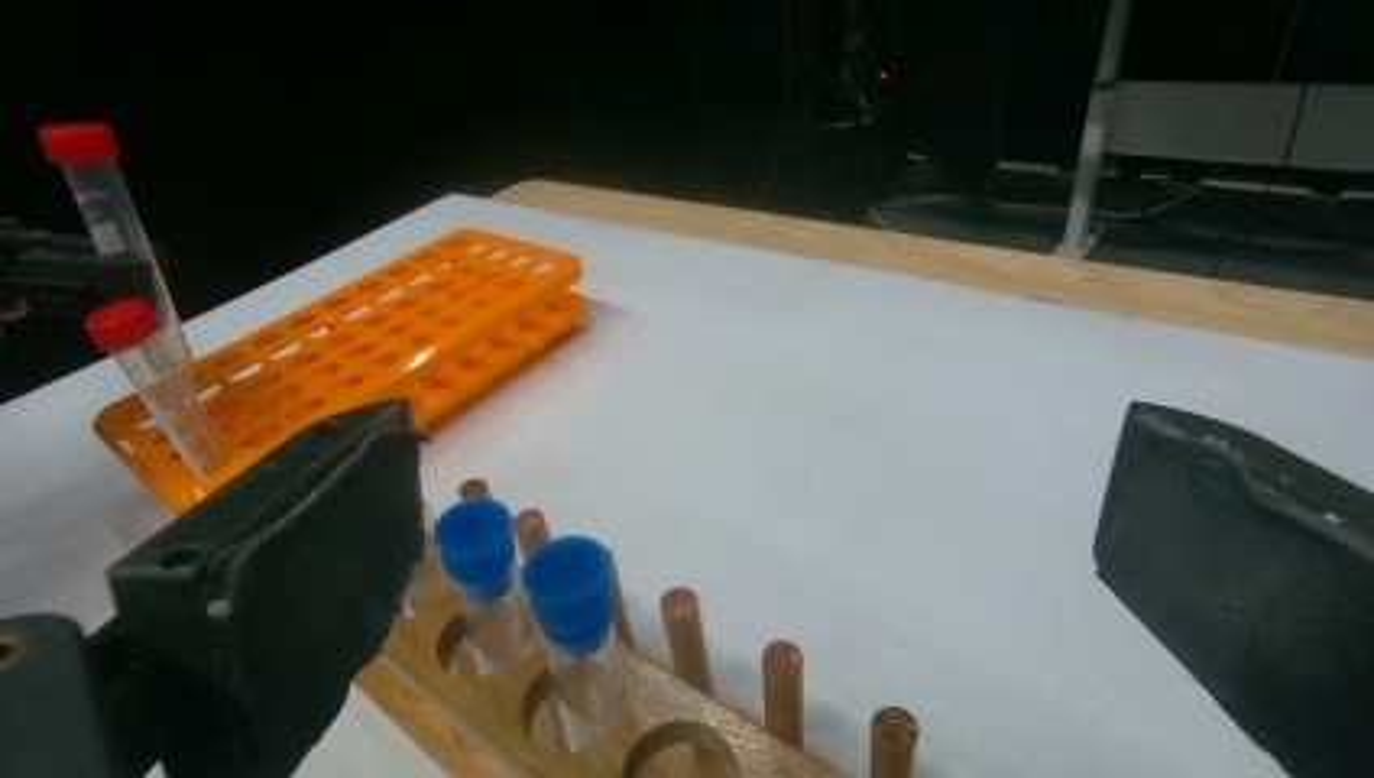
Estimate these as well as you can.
If this photo were rotated a quarter turn anticlockwise, which part would the blue-stoppered tube located at x=474, y=530 end up in, bottom or top? -> Bottom
Starting a slow upward pan at the bottom of the picture, which would a viewer see before the other: the blue cap located at x=568, y=591 or the end red-capped tube located at x=79, y=141? -> The blue cap
Is the blue-stoppered tube located at x=474, y=530's pixel column index in the image lower than the end red-capped tube located at x=79, y=141's? -> No
For the end red-capped tube located at x=79, y=141 and the blue cap located at x=568, y=591 to be equally far from the camera by moving only the end red-capped tube located at x=79, y=141, should the end red-capped tube located at x=79, y=141 go toward the camera or away from the camera? -> Toward the camera
